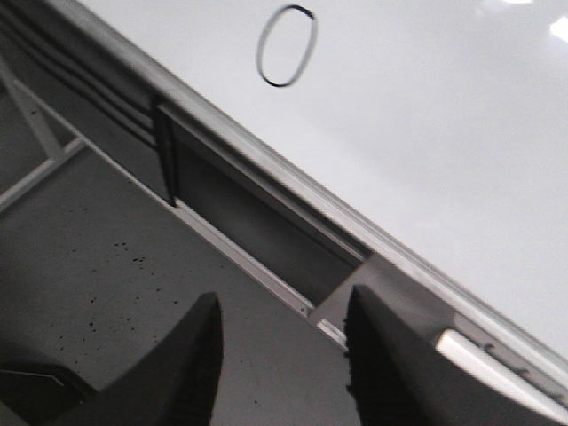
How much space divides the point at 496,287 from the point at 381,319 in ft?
0.84

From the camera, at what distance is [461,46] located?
26.3 centimetres

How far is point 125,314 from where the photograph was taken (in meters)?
1.08

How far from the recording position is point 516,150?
0.27 m

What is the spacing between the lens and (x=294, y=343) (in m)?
1.10

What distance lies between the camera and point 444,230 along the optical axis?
313 mm

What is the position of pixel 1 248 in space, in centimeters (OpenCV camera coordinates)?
(-72.5, 11.5, 111.0)

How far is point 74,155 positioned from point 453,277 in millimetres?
1149

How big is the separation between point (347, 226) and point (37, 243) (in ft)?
3.44

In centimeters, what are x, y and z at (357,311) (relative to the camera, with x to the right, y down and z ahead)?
(1.6, 2.5, 10.2)

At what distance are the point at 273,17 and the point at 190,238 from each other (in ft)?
3.05

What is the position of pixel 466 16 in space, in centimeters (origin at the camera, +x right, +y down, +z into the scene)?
(10.4, -10.9, 25.6)

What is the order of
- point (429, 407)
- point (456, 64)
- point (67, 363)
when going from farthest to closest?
point (67, 363)
point (456, 64)
point (429, 407)

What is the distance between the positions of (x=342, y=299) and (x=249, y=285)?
2.009 ft

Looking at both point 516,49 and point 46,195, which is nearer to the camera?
point 516,49

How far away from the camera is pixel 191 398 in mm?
78

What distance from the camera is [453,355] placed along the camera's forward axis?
1.468 feet

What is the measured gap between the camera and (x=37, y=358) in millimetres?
1010

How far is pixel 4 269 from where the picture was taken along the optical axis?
42.92 inches

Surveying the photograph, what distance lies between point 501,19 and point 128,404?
26.9 centimetres

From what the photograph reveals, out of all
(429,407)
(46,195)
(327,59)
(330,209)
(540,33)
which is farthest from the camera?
(46,195)

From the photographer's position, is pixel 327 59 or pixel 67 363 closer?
pixel 327 59

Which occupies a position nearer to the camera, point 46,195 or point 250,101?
point 250,101
